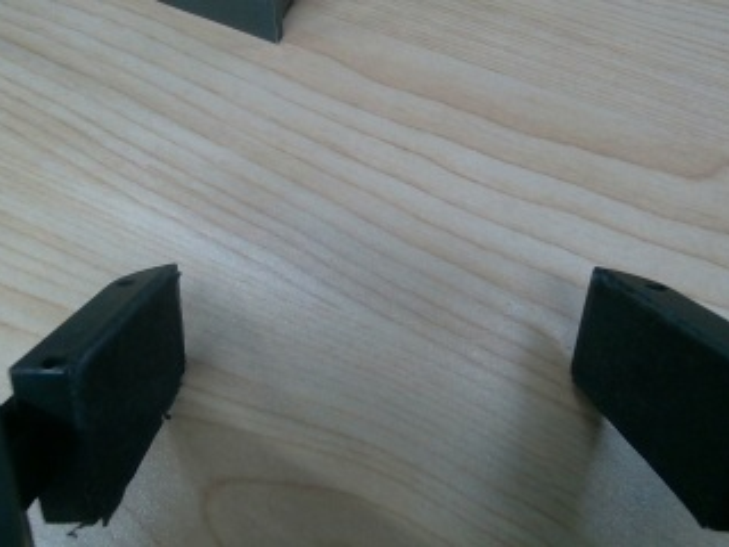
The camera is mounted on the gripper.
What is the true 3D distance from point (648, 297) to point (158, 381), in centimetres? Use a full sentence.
Measured point to point, point (648, 297) and point (158, 381) are 7.7 centimetres apart.

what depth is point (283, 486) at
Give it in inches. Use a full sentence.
Measured from the camera, point (283, 486) is 3.6 inches away.

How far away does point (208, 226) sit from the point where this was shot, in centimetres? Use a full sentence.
The distance from the camera to point (208, 226) is 11.7 centimetres.

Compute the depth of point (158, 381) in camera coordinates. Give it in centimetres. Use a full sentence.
In this image, the depth of point (158, 381) is roughly 7.8 centimetres.

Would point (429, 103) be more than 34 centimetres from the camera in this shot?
nope

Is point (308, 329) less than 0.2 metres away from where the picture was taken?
yep

